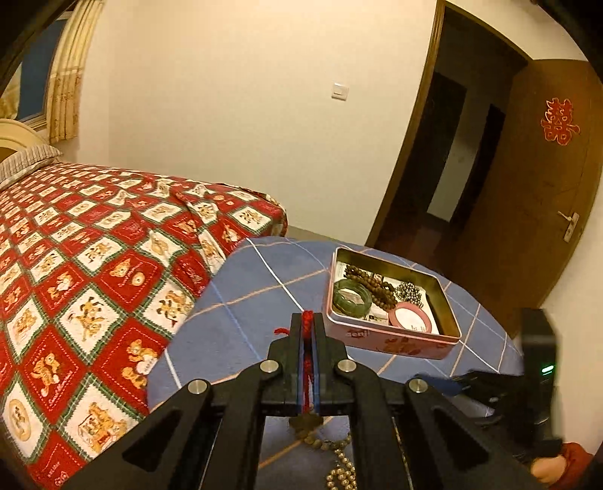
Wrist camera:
shallower of pixel column 366, row 251 and pixel column 423, row 277 = Pixel column 423, row 277.
distance from camera to pixel column 309, row 277 = 35.6 cm.
closer: pixel column 181, row 255 or pixel column 412, row 177 = Pixel column 181, row 255.
